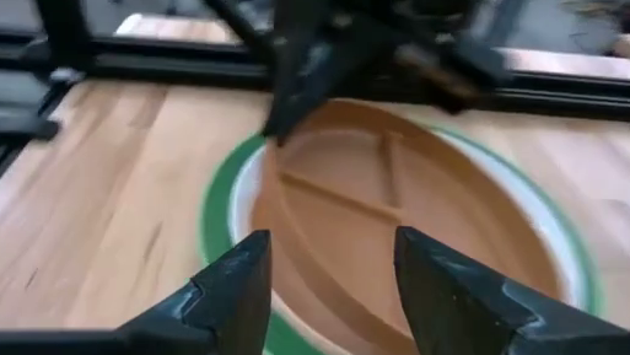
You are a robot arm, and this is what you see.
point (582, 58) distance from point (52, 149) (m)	0.724
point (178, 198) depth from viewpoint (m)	0.308
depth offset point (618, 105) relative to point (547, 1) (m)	-2.550
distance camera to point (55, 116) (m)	0.368
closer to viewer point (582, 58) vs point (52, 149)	point (52, 149)
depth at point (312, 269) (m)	0.169
